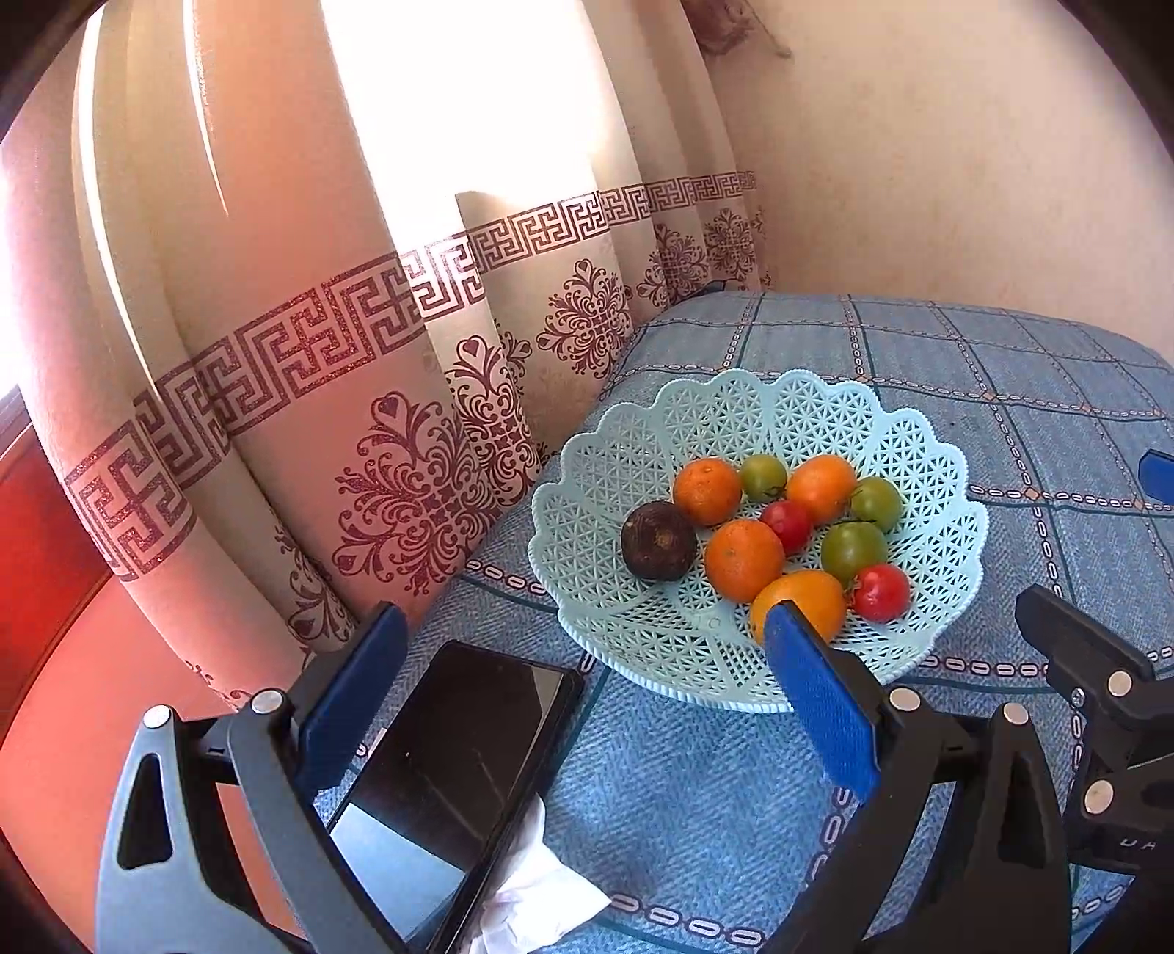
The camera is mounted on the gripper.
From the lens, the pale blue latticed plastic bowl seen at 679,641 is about 19.2 centimetres away.
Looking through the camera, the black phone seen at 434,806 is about 14.7 centimetres away.
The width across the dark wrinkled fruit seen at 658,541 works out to 3.9 centimetres.
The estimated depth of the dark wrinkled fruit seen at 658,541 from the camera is 22.0 centimetres.
